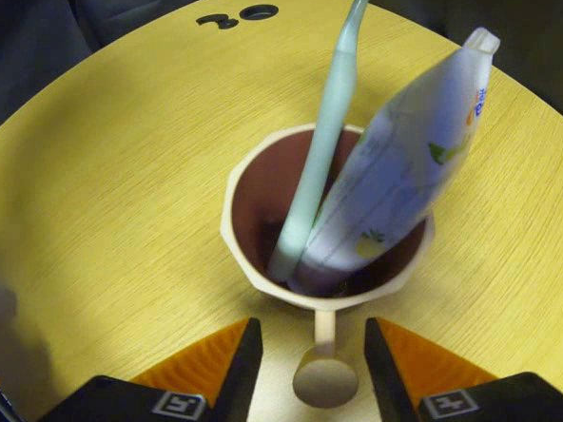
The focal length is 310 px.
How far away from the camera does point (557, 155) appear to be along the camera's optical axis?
198 mm

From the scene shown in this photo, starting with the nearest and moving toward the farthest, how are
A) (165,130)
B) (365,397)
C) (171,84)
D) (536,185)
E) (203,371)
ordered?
(203,371) < (365,397) < (536,185) < (165,130) < (171,84)

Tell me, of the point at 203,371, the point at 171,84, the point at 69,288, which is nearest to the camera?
the point at 203,371

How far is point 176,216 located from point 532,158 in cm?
31.4

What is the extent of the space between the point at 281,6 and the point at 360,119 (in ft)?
0.902

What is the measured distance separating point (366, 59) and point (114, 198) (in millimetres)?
296

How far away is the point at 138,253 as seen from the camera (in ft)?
0.725

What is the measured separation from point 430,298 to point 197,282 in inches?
6.28

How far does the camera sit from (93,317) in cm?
20.2

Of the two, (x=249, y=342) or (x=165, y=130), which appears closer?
(x=249, y=342)

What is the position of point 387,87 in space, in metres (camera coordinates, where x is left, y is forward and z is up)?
(-0.100, 0.257, 0.133)

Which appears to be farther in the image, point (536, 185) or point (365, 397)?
point (536, 185)

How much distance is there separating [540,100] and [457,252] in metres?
0.239

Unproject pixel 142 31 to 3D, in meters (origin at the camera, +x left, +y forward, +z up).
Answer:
(0.238, 0.376, 0.320)

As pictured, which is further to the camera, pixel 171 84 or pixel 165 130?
pixel 171 84

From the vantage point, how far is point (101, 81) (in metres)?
0.331

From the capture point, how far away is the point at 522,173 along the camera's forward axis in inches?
7.87

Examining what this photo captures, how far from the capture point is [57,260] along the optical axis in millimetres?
228

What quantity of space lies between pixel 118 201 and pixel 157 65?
0.698ft

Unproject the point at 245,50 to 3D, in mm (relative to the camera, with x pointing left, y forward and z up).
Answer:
(46, 308, 210)

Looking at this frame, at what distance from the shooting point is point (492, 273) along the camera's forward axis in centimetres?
17.5

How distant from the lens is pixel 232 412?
0.079 m

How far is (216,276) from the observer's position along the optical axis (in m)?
0.206
